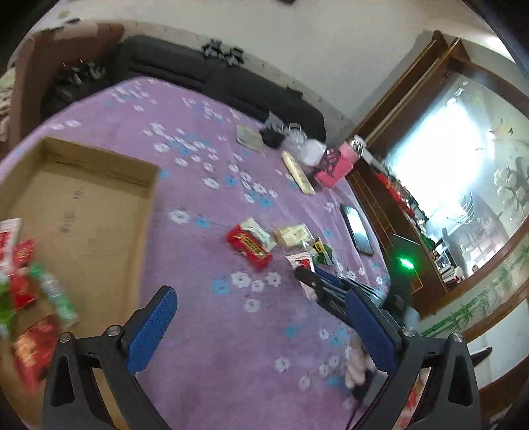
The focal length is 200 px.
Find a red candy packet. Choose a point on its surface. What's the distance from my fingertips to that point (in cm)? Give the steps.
Where the fingertips would meet: at (261, 280), depth ≈ 13.1 cm
Red candy packet: at (241, 239), depth ≈ 26.1 cm
Forward = object depth - fingertip depth = 26.1 - 13.1 = 13.0 cm
Right of the fingertips ≈ -2.5 cm
Down from the fingertips ≈ -1.9 cm
Total distance = √(forward² + right² + down²) = √(13.0² + (-2.5)² + (-1.9)²) = 13.4 cm
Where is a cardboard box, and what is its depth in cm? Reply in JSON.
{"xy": [92, 211], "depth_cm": 16.9}
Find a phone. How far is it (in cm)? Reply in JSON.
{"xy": [349, 214], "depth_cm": 52.9}
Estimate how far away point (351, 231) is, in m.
0.480
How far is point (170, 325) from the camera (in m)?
0.159
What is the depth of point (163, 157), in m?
0.290
